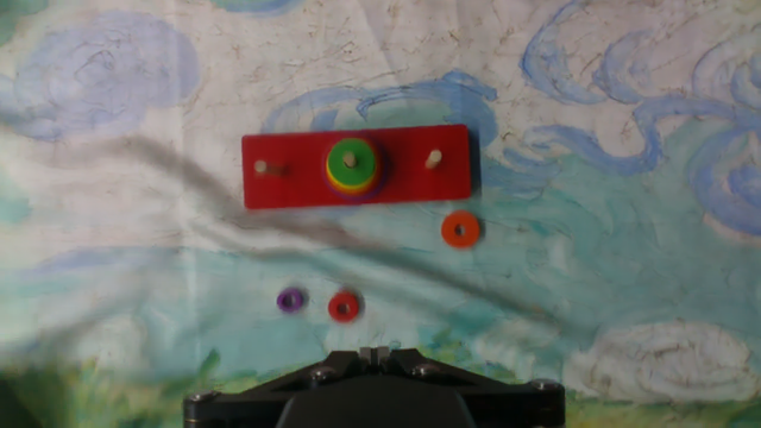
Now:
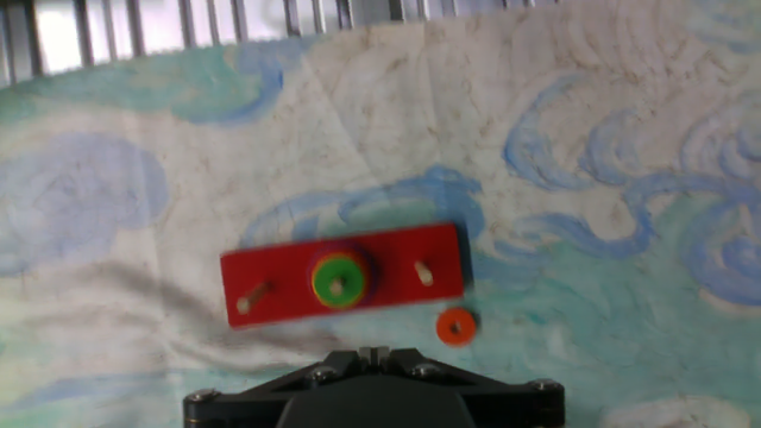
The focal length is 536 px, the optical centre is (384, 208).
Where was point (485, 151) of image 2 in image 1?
[503, 59]
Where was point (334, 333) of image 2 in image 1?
[343, 227]
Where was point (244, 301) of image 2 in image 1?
[260, 163]
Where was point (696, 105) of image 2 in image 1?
[713, 32]
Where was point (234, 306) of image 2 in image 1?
[251, 188]
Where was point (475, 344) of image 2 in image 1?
[477, 249]
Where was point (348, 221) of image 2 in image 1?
[366, 117]
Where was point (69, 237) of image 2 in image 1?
[102, 109]
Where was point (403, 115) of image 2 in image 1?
[427, 20]
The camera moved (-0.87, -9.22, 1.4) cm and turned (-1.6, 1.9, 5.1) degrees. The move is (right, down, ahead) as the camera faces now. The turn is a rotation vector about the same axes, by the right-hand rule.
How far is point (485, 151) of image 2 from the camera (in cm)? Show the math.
Same point in image 1: (503, 59)
Lens distortion: small
With the camera's turn undone = (503, 59) rotated by (1.6, -1.9, -5.1) degrees = (471, 35)
Shift in y = 35 - 151 = -116 px
Pixels from centre = 35 - 208 = -173 px
Depth = (focal length · move down - pixels from centre · move ahead) / shift = (536 · (-9.22) - (-173) · 1.4) / (-116) = (-4941.92 - (-242.2)) / (-116) = -4699.72 / (-116) = 40.5 cm
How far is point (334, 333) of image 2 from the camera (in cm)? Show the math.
Same point in image 1: (343, 227)
Lens distortion: small
With the camera's turn undone = (343, 227) rotated by (1.6, -1.9, -5.1) degrees = (326, 216)
Shift in y = 216 - 333 = -117 px
Pixels from centre = 216 - 208 = 8 px
Depth = (focal length · move down - pixels from centre · move ahead) / shift = (536 · (-9.22) - 8 · 1.4) / (-117) = (-4941.92 - 11.2) / (-117) = -4953.12 / (-117) = 42.3 cm
